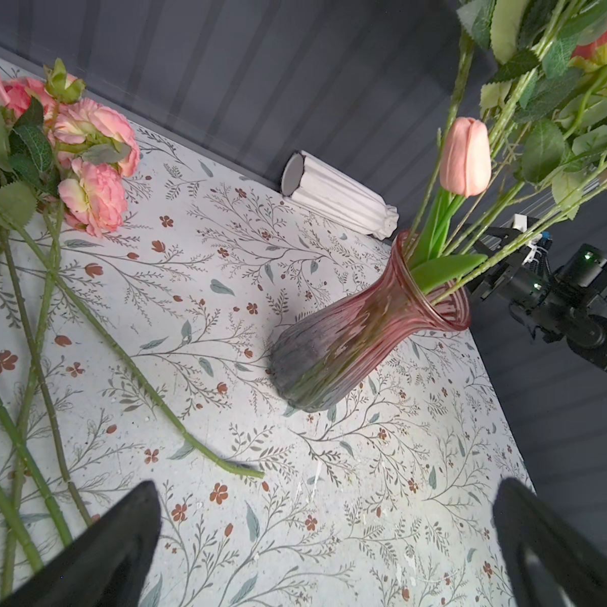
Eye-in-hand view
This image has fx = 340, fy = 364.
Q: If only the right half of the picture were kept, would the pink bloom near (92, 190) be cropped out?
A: yes
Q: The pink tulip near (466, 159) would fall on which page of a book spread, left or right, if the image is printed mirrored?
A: left
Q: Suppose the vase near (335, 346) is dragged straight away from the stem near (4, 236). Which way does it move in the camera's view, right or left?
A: right
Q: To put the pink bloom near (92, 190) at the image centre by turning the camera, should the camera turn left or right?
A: left
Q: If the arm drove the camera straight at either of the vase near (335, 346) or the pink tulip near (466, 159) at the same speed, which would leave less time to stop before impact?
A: the pink tulip
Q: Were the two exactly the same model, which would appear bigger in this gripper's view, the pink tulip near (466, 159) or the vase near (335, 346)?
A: the pink tulip
